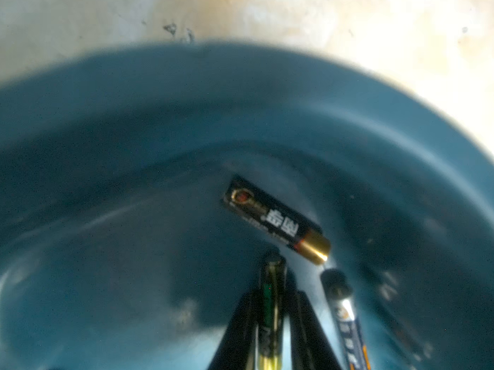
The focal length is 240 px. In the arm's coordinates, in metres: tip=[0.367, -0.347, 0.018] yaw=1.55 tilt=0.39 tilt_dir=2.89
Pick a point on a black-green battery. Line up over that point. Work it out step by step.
Black-green battery: at (271, 315)
Where the gripper would land: (280, 302)
Error right in the image ≈ -0.004 m
Error up in the image ≈ 0.000 m
Image right, in the arm's axes = (cos(yaw), sin(yaw)) = (cos(1.55), sin(1.55)) = (0.021, 1.000)
Image up, in the arm's axes = (-sin(yaw), cos(yaw)) = (-1.000, 0.021)
Move = error right × image right + error up × image up = -0.004 × (0.021, 1.000) + 0.000 × (-1.000, 0.021) = (0.000, -0.004) m
Goal = tip + move = (0.367, -0.347) + (0.000, -0.004) = (0.367, -0.351) m
Length of the move = √(0.000² + (-0.004)²) = 0.004 m
Lined up before the move (within 0.02 m)? 0.004 < 0.02, so yes
